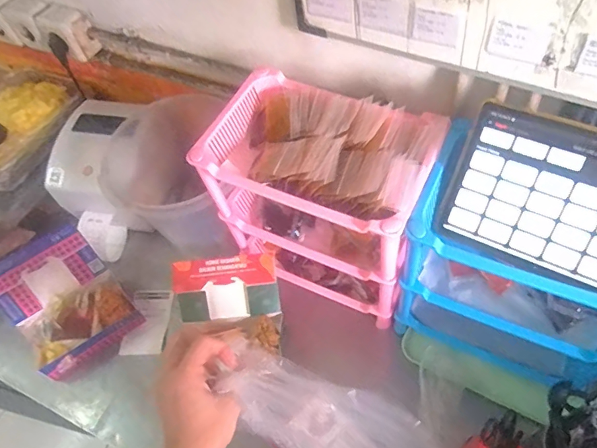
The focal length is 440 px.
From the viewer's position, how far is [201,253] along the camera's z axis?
876 millimetres

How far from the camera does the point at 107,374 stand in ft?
2.734

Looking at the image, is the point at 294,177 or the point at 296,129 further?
the point at 296,129

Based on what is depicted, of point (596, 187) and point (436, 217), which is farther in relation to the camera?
point (436, 217)

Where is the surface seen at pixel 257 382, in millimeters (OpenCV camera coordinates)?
(-43, 170, 466)

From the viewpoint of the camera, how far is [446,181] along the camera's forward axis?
53.9 cm

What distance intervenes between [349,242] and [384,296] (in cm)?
11.2

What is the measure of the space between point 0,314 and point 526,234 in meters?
0.931

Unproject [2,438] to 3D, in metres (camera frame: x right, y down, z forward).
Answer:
(-1.068, 0.784, 1.663)

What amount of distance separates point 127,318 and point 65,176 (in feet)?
1.022

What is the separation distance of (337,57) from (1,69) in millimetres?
1057

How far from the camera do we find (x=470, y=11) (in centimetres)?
49.6

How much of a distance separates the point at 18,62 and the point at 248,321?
0.965 metres

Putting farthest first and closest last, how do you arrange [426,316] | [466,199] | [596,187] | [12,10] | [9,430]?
1. [9,430]
2. [12,10]
3. [426,316]
4. [466,199]
5. [596,187]

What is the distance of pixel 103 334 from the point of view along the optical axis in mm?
828

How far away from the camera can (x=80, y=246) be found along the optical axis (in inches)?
34.69

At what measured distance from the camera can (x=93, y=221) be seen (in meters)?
0.930

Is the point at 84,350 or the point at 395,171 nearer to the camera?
the point at 395,171

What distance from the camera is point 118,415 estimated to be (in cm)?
76.0

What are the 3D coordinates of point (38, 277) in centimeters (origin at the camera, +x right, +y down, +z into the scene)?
(-47.4, 10.1, 85.1)

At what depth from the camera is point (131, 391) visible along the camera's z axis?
795 millimetres

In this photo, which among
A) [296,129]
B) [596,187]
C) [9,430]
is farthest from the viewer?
[9,430]

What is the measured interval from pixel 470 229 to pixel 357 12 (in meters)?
0.315
